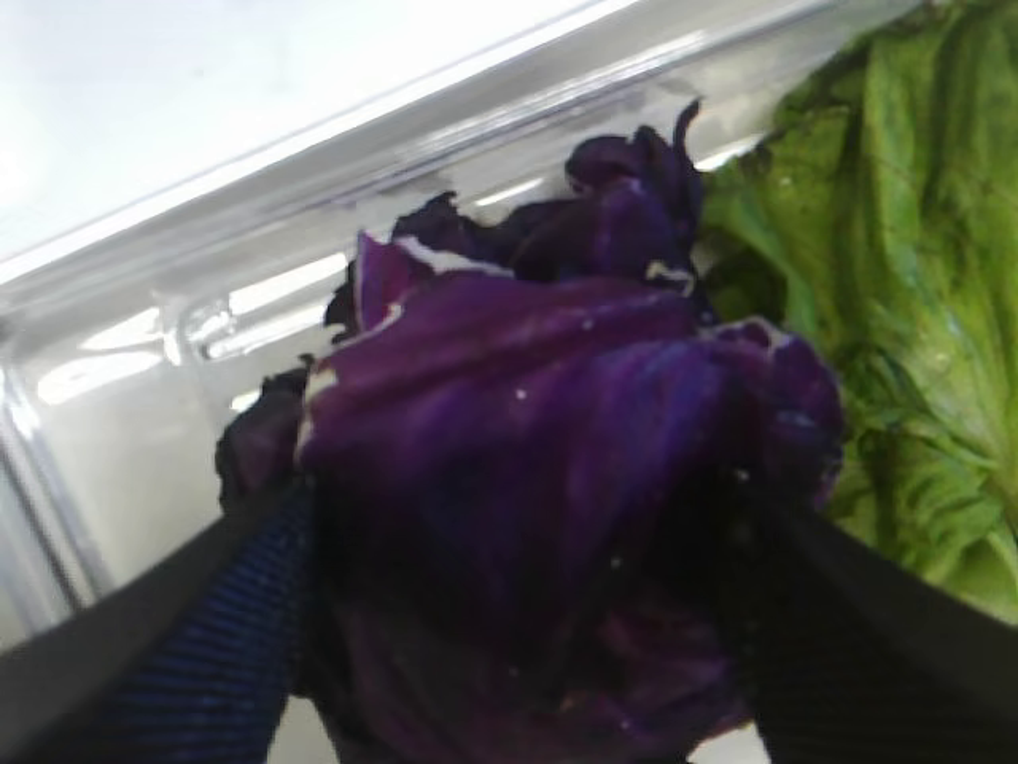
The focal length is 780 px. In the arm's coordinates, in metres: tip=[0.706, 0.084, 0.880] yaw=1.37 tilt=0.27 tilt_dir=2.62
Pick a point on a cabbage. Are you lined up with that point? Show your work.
Cabbage: pixel (540, 478)
Going straight down, the gripper lands at: (517, 525)
Error right in the image ~ 0.002 m
Error up in the image ~ 0.012 m
Image right, in the arm's axes = (cos(yaw), sin(yaw)) = (cos(1.37), sin(1.37)) = (0.199, 0.980)
Image up, in the arm's axes = (-sin(yaw), cos(yaw)) = (-0.980, 0.199)
Move = error right * image right + error up * image up = 0.002 * (0.199, 0.980) + 0.012 * (-0.980, 0.199) = (-0.011, 0.004) m
New position = tip + move = (0.706, 0.084) + (-0.011, 0.004) = (0.695, 0.088) m
Length of the move = sqrt((-0.011)**2 + 0.004**2) = 0.012 m
Lined up (within 0.02 m)? 0.012 < 0.02, so yes
